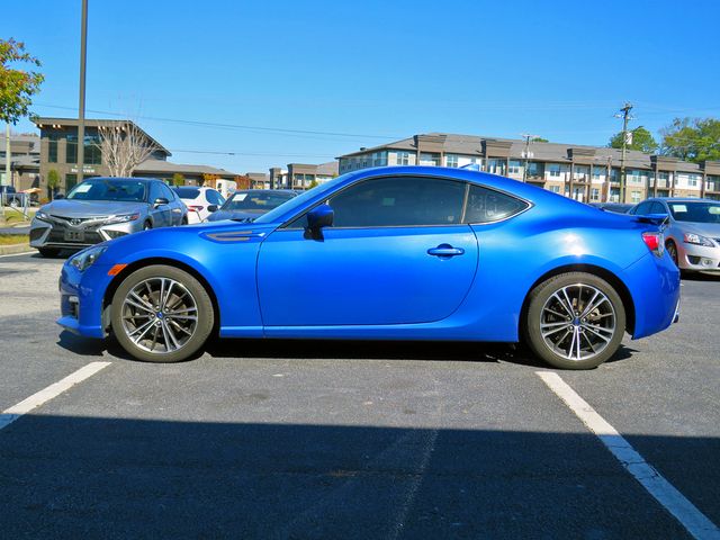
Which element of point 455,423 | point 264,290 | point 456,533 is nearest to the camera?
point 456,533

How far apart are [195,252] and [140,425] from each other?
61.0 inches

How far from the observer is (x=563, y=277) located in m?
4.96

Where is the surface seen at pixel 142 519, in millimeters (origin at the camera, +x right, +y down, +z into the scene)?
(-800, 916, 2586)

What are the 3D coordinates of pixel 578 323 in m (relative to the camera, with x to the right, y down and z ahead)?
(1.56, 0.38, 5.00)

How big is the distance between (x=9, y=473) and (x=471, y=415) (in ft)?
7.58

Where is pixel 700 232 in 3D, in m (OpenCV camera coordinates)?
(6.02, -0.67, 12.44)

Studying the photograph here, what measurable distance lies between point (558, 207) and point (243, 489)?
3222 mm

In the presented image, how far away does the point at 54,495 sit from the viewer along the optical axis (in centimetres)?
278

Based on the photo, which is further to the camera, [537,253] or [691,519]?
[537,253]

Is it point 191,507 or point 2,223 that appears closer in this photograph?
point 191,507

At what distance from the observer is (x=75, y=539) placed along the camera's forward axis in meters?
2.42

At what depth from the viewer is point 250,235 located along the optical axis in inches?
193

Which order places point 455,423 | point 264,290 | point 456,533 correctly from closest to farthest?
point 456,533
point 455,423
point 264,290

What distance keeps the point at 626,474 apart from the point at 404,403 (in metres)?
1.37

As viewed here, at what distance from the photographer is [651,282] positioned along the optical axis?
16.5 feet

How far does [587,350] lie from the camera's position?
5.05 meters

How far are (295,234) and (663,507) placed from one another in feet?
9.64

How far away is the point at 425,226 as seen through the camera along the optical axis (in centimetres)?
493

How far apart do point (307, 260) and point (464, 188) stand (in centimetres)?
126

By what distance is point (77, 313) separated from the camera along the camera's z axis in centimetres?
505

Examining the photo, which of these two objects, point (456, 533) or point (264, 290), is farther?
point (264, 290)

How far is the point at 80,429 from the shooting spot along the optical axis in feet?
11.7
